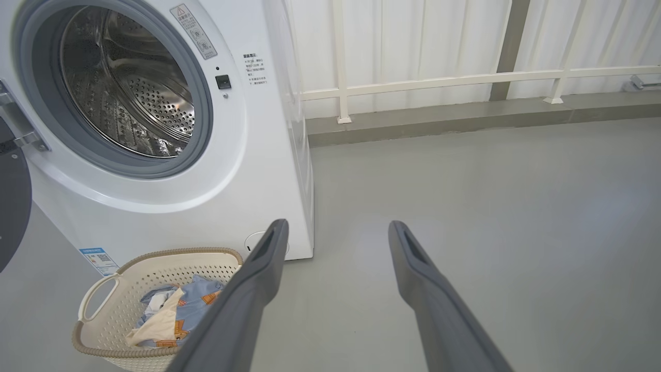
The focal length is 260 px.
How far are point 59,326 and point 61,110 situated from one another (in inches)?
19.91

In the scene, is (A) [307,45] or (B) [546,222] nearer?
(B) [546,222]

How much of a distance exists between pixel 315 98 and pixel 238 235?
858 mm

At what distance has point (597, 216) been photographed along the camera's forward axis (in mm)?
691

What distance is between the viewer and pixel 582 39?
104.5 centimetres

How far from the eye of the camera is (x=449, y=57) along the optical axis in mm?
1206

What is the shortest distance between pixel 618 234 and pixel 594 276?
0.631ft

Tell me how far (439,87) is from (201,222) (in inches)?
50.58

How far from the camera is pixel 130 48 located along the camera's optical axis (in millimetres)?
615

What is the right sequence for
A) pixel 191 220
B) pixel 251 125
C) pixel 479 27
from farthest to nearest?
pixel 479 27, pixel 191 220, pixel 251 125

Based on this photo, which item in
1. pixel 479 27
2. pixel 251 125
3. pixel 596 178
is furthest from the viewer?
pixel 479 27

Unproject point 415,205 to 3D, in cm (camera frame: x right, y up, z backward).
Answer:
(27.4, -6.6, -82.2)

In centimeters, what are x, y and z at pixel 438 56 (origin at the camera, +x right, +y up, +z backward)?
(51.6, 61.0, -120.4)

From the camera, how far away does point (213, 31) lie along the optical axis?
37.9 centimetres

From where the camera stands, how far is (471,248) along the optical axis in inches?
25.65

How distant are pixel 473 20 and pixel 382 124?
59.3 cm

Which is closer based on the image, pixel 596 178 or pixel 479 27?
pixel 596 178

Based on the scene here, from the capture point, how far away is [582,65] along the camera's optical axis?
3.603ft

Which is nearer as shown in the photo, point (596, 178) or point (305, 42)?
point (596, 178)

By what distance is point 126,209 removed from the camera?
21.07 inches

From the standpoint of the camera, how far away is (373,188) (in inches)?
36.32

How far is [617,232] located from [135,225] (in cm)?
118.9

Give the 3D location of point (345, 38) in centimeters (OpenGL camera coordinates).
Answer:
(7.1, 66.7, -116.4)
